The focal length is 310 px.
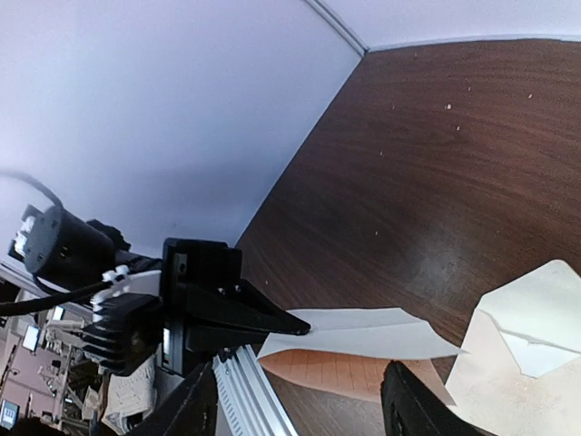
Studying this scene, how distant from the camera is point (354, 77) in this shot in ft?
2.32

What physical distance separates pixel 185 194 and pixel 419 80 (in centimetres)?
57.4

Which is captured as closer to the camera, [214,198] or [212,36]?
[212,36]

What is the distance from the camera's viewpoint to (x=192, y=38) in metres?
0.59

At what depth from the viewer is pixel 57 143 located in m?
0.53

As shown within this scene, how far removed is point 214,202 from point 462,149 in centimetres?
56.9

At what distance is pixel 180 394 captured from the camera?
0.07m

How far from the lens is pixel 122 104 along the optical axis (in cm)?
57.7

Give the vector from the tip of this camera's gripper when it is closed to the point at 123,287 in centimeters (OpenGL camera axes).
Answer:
(-10.2, 1.3, -6.7)

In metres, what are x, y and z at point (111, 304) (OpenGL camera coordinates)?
(-0.087, -0.042, -0.125)

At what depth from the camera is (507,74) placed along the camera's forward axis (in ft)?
1.18

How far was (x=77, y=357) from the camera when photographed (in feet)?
9.98

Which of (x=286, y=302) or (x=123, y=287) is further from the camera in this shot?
(x=286, y=302)

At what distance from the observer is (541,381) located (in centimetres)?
18.8

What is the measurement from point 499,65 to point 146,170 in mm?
736

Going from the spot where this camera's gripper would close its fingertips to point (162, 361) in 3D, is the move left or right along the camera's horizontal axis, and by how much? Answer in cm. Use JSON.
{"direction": "left", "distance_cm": 9.8}

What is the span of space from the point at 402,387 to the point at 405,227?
1.136 ft

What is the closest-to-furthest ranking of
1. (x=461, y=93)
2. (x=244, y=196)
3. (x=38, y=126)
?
1. (x=461, y=93)
2. (x=38, y=126)
3. (x=244, y=196)

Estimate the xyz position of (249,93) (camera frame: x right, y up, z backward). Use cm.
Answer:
(-11.0, 29.6, -69.6)

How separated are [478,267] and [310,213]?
34.1 centimetres

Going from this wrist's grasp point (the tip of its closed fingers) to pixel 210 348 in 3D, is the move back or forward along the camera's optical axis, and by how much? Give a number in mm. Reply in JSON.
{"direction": "forward", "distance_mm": 91}

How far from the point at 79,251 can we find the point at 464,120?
49.1 centimetres

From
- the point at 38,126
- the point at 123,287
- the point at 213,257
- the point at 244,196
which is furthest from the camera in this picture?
the point at 244,196

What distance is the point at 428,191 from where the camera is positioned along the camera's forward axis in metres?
0.40

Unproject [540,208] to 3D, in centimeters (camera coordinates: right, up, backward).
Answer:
(26.8, 0.8, -26.2)

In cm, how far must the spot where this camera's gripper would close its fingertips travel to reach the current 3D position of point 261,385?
42.5

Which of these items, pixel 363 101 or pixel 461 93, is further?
pixel 363 101
